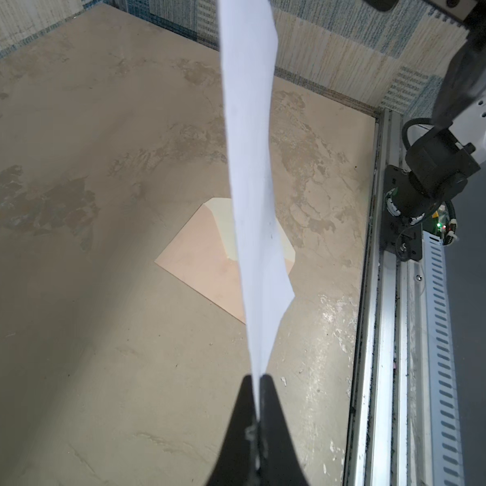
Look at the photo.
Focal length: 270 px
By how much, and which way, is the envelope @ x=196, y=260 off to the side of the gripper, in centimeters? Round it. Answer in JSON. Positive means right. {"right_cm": -8}
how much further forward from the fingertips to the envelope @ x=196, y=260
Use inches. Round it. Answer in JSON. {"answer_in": 10}
